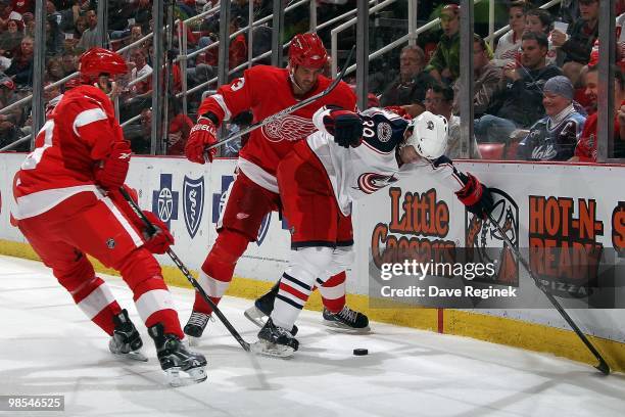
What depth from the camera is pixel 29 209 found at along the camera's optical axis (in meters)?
7.43

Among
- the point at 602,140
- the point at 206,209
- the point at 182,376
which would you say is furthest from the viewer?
the point at 206,209

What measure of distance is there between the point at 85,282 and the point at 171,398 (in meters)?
1.46

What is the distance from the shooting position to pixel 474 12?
9.87m

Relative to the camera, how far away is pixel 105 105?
24.8 ft

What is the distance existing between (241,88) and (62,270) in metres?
1.54

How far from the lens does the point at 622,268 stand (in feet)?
25.5

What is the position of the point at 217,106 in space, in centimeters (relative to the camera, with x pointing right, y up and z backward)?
(-43, 46, -889)

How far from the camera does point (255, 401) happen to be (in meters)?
6.77

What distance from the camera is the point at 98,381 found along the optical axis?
735 cm

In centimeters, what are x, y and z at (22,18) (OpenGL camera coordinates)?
(-271, 178, -1858)

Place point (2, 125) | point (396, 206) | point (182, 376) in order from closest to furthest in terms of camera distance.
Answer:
point (182, 376) → point (396, 206) → point (2, 125)

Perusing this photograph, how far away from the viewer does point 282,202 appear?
8.73 m

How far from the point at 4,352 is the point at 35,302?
2889mm

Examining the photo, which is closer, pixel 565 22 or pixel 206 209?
pixel 565 22

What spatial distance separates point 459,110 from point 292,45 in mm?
1547

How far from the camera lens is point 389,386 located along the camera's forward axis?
734 cm

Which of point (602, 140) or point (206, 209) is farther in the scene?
point (206, 209)

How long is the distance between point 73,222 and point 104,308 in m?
0.93

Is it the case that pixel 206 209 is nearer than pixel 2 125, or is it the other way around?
pixel 206 209

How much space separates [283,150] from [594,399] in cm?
281

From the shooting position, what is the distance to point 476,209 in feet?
28.4

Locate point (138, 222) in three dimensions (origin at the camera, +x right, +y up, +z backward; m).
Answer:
(-0.68, -0.05, -7.70)
